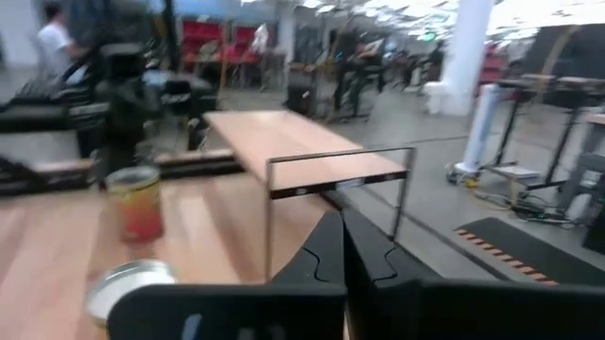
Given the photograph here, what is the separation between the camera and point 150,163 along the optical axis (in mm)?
691

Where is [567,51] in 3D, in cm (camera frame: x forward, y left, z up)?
(249.6, -215.1, 98.8)

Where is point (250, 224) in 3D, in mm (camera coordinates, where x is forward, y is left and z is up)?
(538, 97, -93)

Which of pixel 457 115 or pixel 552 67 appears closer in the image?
pixel 552 67

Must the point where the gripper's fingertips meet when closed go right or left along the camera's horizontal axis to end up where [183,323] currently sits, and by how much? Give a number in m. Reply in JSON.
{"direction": "left", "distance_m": 0.024}

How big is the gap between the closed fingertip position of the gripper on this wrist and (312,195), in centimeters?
54.9

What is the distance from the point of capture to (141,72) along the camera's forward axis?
1.636ft

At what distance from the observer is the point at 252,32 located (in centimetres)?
494.2

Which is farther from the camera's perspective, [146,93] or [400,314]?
[146,93]

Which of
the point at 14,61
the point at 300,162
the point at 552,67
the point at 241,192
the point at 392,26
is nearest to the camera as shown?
the point at 300,162

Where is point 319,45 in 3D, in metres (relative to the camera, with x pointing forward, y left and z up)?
(5.077, -0.229, 2.088)

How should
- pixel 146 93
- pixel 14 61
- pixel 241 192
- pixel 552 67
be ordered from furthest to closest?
1. pixel 14 61
2. pixel 552 67
3. pixel 241 192
4. pixel 146 93

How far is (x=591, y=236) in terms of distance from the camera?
2.089 meters

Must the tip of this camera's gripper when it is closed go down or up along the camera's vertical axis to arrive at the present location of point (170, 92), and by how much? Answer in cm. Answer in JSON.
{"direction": "up", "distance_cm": 15.7}

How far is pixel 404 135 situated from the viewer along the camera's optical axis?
14.506ft

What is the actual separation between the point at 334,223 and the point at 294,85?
206.05 inches

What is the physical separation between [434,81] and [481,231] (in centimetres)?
367.4

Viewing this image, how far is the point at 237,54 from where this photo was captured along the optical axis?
5024 millimetres

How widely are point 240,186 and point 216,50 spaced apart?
16.027 feet

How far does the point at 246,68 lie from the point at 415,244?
417.4 centimetres

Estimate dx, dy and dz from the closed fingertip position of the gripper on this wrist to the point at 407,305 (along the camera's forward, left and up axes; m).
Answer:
(-0.062, -0.005, -0.002)

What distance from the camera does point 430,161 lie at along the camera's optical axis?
3613 mm

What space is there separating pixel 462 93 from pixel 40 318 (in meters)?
5.426

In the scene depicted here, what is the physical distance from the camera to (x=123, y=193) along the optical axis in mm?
427

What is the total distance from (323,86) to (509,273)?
4.065 metres

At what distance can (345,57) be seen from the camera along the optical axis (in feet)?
16.662
